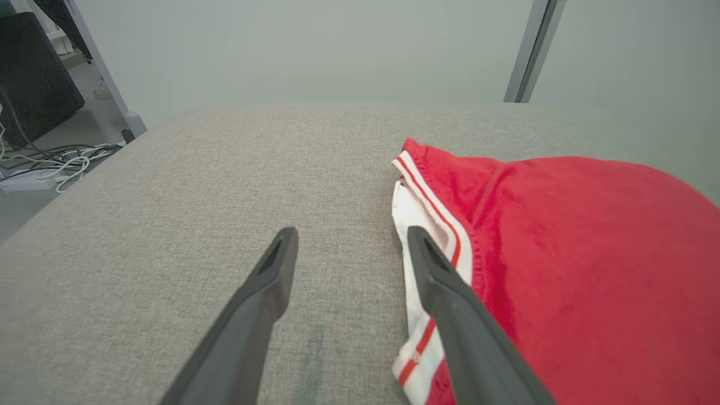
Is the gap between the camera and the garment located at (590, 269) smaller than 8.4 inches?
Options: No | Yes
Yes

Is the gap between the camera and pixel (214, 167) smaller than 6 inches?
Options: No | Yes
No

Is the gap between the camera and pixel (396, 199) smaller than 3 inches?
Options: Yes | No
No

